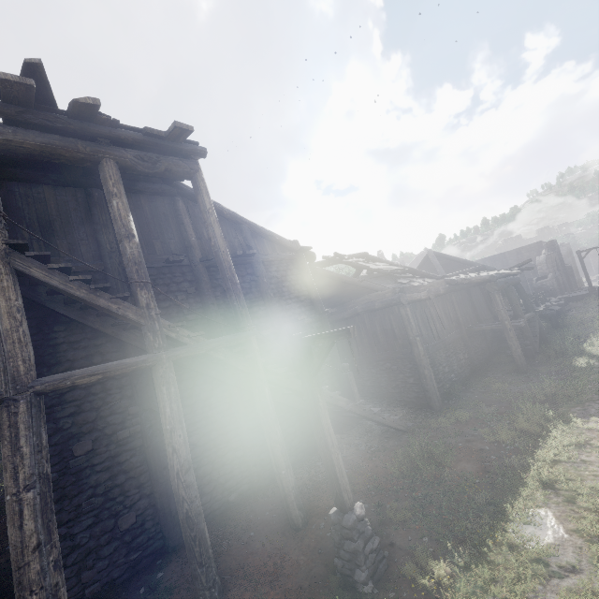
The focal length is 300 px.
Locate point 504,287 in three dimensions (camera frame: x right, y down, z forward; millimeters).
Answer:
(10850, -621, 15891)

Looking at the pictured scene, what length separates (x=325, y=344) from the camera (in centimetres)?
567

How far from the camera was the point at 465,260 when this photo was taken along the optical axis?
24156mm

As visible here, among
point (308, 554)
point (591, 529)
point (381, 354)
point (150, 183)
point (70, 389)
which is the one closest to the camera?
point (591, 529)

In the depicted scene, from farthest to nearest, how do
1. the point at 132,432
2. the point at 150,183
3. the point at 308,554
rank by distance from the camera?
1. the point at 150,183
2. the point at 132,432
3. the point at 308,554

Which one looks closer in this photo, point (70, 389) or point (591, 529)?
point (591, 529)

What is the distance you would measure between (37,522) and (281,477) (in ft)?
15.7

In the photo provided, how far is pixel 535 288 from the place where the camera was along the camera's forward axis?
80.6ft

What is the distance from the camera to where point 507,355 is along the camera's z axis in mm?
17016

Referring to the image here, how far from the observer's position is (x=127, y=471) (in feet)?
24.5

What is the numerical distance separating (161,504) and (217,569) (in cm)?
206

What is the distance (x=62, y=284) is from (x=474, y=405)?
14.3 metres

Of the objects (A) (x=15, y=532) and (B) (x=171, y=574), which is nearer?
(A) (x=15, y=532)

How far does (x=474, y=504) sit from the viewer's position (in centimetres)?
682

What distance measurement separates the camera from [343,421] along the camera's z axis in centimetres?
1221

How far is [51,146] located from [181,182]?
4319 millimetres

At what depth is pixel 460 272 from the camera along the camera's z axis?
19.7 meters

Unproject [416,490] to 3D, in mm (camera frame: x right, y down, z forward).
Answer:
(3073, 5048, 7898)

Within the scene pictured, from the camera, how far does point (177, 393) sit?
658 cm

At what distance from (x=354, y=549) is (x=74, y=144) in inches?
395

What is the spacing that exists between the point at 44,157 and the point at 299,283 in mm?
8841

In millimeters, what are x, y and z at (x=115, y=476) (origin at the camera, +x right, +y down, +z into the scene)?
(-4464, 4305, 7270)

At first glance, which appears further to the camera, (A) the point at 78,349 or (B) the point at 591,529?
(A) the point at 78,349
